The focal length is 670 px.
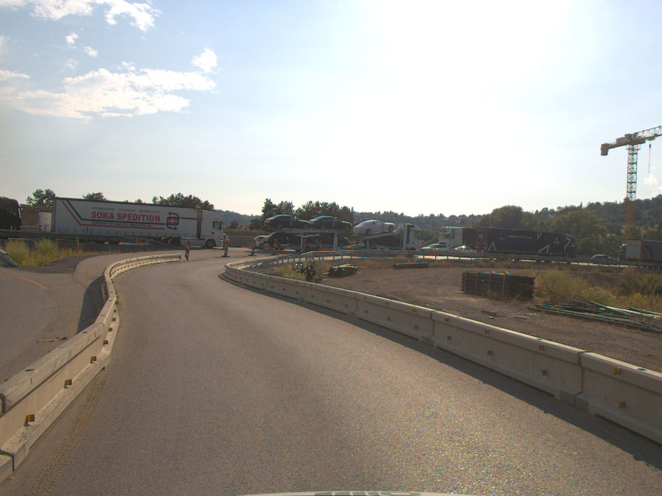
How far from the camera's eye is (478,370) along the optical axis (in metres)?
8.18

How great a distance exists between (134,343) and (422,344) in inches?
174

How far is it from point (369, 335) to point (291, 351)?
211 centimetres

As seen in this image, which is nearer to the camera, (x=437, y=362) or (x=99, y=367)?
(x=99, y=367)

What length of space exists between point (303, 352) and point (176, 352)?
1784 millimetres

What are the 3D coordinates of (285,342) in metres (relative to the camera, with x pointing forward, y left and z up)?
(10.51, 0.72, -1.42)

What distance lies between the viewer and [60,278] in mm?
24914

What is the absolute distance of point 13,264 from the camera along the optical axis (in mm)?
31102

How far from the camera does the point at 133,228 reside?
216 ft

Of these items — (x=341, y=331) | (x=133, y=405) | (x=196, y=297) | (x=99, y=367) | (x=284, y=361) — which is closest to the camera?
(x=133, y=405)

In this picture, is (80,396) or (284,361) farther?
(284,361)

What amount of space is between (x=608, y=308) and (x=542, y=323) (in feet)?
19.8

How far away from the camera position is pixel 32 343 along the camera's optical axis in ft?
33.1

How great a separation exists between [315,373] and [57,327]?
20.4 ft

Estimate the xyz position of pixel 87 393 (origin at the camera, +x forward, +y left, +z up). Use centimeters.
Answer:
(682, 248, -141)

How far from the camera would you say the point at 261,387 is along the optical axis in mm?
7151

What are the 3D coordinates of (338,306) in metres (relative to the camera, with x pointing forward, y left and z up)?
(15.27, -0.17, -1.27)

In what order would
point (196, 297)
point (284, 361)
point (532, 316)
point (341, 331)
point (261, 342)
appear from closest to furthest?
1. point (284, 361)
2. point (261, 342)
3. point (341, 331)
4. point (196, 297)
5. point (532, 316)

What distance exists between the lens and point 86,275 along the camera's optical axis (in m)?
26.7

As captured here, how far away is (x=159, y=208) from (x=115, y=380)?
6121 cm

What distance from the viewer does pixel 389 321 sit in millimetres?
12268

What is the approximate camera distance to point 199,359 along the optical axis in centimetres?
883

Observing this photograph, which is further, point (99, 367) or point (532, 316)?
point (532, 316)
